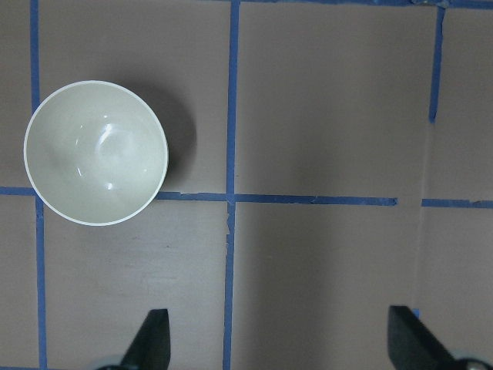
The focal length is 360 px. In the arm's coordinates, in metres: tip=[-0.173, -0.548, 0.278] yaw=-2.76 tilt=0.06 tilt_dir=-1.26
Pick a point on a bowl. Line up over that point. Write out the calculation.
Bowl: pixel (96, 146)
Where the gripper would land: (259, 219)
Error right in the picture ≈ -0.200 m
Error up in the picture ≈ 0.095 m
Picture right, in the arm's axes = (cos(yaw), sin(yaw)) = (cos(-2.76), sin(-2.76)) = (-0.928, -0.372)
Picture up, in the arm's axes = (-sin(yaw), cos(yaw)) = (0.372, -0.928)
Move = error right × picture right + error up × picture up = -0.200 × (-0.928, -0.372) + 0.095 × (0.372, -0.928) = (0.221, -0.014) m
New position = tip + move = (-0.173, -0.548) + (0.221, -0.014) = (0.048, -0.562) m
Length of the move = √(0.221² + (-0.014)²) = 0.221 m
Already lined up (within 0.02 m)? 0.221 ≥ 0.02, so no
